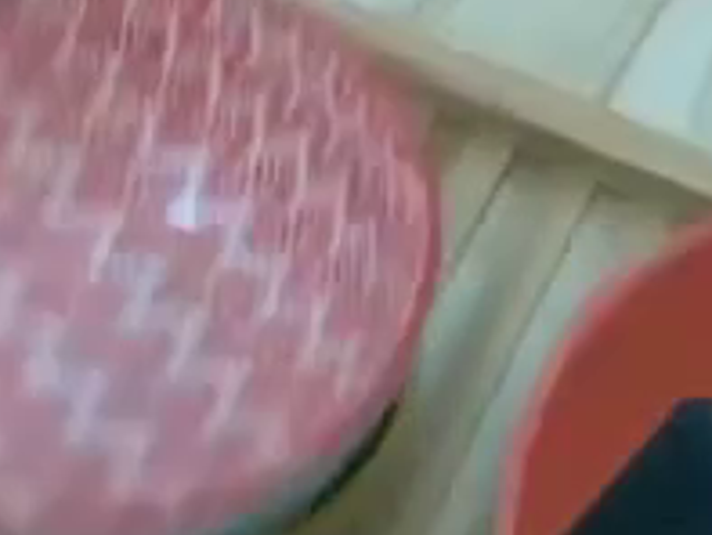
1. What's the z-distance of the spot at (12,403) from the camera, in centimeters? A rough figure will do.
Somewhere near 26 centimetres.
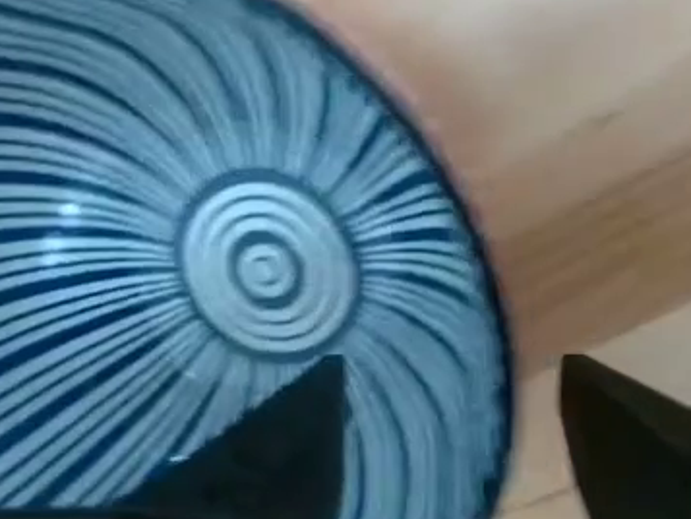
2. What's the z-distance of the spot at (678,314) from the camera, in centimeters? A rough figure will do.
Somewhere near 13 centimetres.
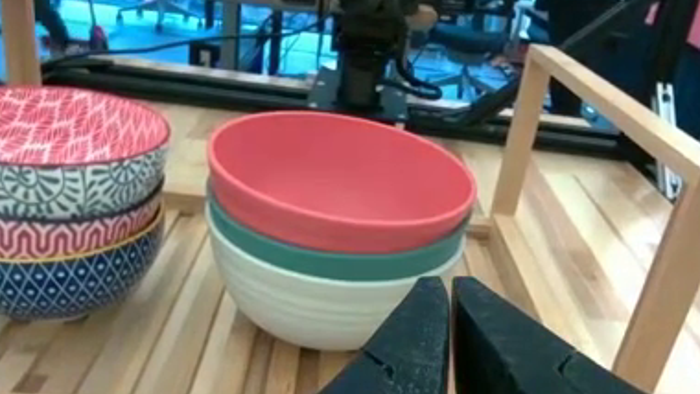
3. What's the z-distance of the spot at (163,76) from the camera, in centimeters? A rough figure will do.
Somewhere near 81 centimetres.
